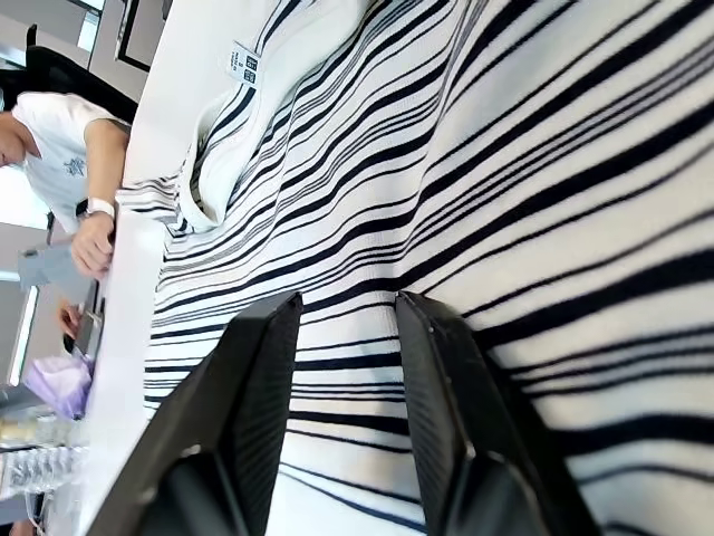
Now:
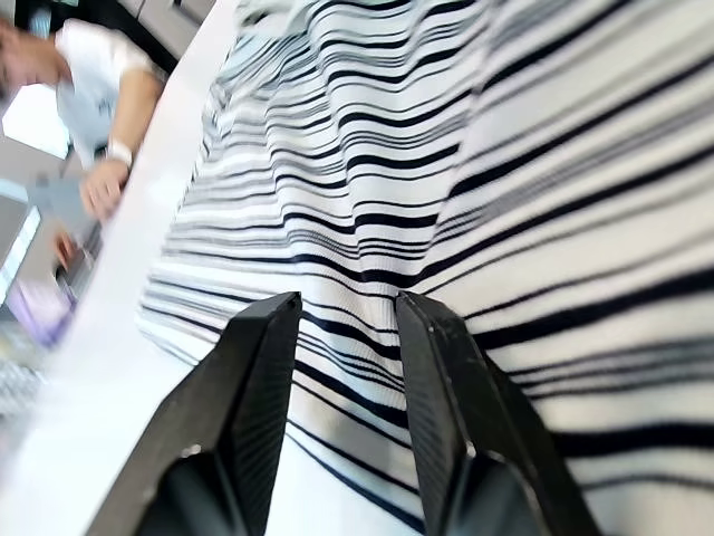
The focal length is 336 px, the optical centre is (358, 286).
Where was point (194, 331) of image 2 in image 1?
hidden
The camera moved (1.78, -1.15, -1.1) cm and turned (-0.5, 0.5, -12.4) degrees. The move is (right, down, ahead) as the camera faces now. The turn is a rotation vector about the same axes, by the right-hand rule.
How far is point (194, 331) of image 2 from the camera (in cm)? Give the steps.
In image 1: hidden, so can't triangulate
Depth ≈ 18.6 cm
